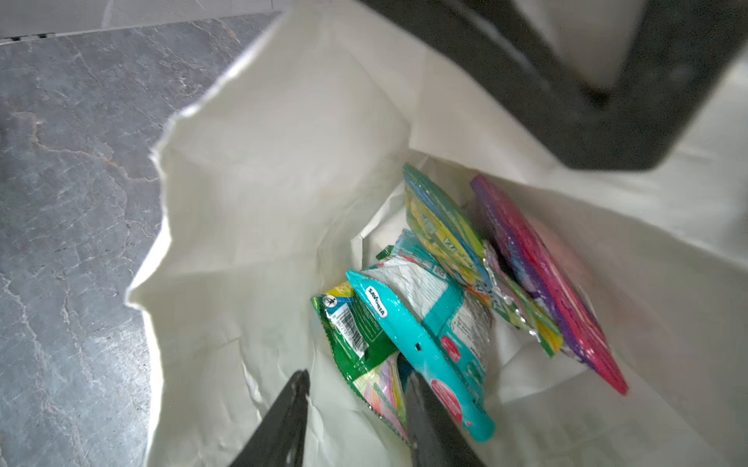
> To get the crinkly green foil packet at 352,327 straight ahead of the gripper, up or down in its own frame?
The gripper should go down.
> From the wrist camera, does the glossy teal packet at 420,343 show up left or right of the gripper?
The answer is right.
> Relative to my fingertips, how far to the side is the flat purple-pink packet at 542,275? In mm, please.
About 96 millimeters right.
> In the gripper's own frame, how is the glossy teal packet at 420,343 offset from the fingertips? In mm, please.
Move 40 millimeters right, 56 millimeters down and 68 millimeters forward.
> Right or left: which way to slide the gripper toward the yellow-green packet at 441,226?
Should be right.
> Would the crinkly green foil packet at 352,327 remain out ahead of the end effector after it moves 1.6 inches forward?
yes
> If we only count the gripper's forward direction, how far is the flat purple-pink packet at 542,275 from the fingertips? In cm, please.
Estimated 5.4 centimeters.
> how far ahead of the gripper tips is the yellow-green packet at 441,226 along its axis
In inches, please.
3.4 inches ahead.
